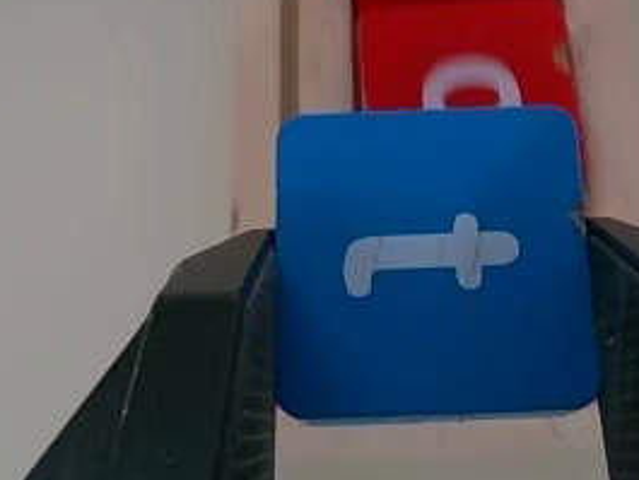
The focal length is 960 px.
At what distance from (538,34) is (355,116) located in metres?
0.039

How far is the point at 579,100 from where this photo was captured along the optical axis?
0.133 m

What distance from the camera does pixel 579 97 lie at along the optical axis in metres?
0.133

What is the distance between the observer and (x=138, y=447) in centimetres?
6.7

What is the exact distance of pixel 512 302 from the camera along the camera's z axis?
0.093 metres

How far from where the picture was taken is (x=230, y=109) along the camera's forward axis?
14.7 cm

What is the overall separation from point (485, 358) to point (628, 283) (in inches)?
0.66

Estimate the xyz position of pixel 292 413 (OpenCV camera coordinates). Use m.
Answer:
(-0.002, 0.016, 0.093)

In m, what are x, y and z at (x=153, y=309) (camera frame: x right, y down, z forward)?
(-0.013, 0.006, 0.078)

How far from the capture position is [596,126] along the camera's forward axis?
0.433 ft

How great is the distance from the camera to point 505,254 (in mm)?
94

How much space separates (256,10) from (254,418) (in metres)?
0.087

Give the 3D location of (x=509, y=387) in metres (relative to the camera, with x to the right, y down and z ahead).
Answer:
(0.018, 0.014, 0.092)

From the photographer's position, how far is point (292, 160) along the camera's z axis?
0.100m

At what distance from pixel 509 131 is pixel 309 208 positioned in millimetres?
23

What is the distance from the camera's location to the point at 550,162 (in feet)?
0.319
